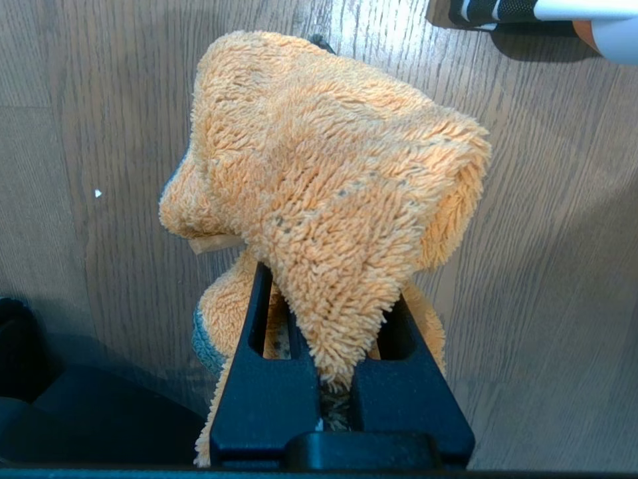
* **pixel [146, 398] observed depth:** 487 mm
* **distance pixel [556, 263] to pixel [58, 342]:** 557 mm
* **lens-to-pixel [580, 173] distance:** 431 mm
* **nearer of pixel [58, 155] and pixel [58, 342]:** Pixel [58, 155]
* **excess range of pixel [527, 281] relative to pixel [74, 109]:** 97 mm
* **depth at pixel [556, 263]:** 468 mm
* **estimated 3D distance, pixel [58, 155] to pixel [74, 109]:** 49 mm
